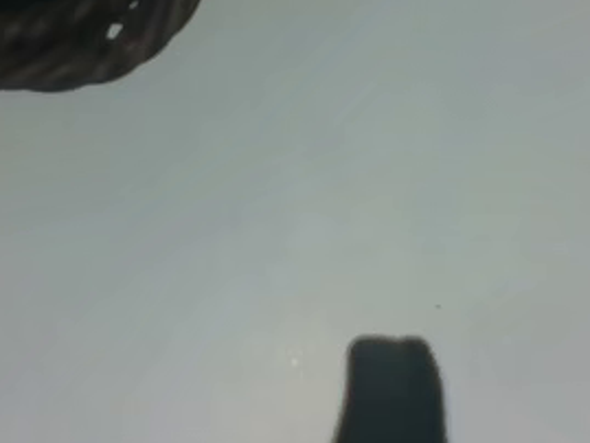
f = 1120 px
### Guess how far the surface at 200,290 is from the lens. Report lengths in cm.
30.2 cm

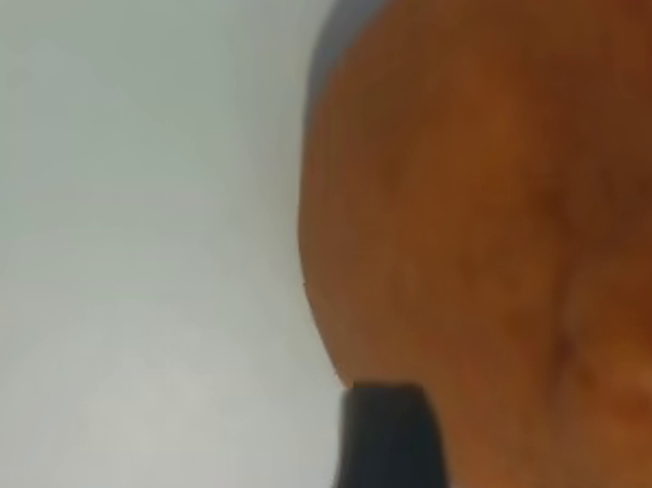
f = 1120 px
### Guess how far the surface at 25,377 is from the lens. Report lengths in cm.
17.7 cm

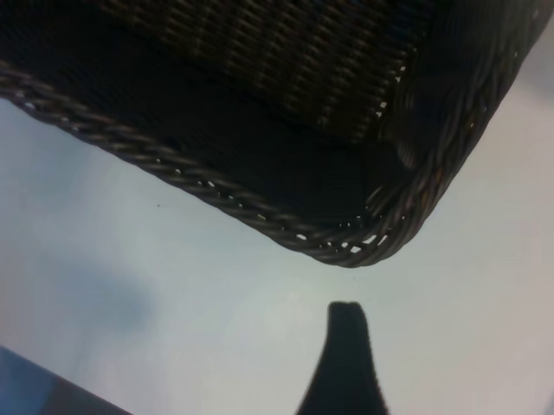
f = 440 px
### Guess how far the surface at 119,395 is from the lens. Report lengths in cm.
31.8 cm

